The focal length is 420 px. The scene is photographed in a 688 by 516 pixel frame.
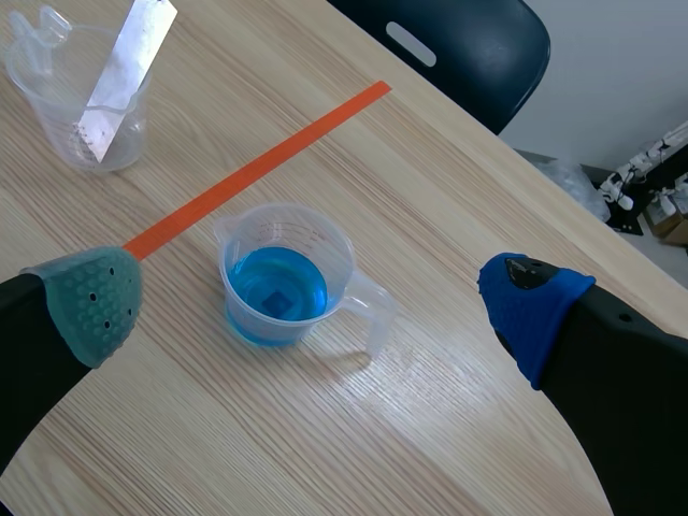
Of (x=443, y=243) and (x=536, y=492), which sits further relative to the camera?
(x=443, y=243)

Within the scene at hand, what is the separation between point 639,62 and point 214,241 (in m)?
1.513

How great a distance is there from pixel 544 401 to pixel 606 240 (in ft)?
0.853

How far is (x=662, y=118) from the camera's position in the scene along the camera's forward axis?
4.926 feet

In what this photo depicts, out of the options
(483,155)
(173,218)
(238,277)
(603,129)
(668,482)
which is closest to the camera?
(668,482)

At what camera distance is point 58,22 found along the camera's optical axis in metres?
0.326

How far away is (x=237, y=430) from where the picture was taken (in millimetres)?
307

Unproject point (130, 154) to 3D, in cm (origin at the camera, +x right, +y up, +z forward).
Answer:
(-19.1, 8.9, 36.3)

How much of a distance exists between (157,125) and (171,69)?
8.4 cm

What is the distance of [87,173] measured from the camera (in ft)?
1.198

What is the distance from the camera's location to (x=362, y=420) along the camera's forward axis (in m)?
0.339

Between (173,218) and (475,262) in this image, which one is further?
(475,262)

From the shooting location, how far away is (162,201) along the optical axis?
37.6 cm

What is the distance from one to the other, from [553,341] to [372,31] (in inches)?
30.71

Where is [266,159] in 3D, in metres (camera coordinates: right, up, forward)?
(-0.087, 0.099, 0.433)

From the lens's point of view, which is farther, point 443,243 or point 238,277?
point 443,243

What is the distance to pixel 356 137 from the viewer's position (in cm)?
48.9

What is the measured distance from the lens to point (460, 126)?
1.834 ft

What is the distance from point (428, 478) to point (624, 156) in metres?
1.802

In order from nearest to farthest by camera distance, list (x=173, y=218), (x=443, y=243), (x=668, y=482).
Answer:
(x=668, y=482)
(x=173, y=218)
(x=443, y=243)

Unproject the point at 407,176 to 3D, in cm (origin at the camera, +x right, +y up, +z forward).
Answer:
(6.6, 9.1, 48.5)

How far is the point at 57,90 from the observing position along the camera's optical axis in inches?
13.60

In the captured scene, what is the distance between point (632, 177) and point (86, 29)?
1818 mm
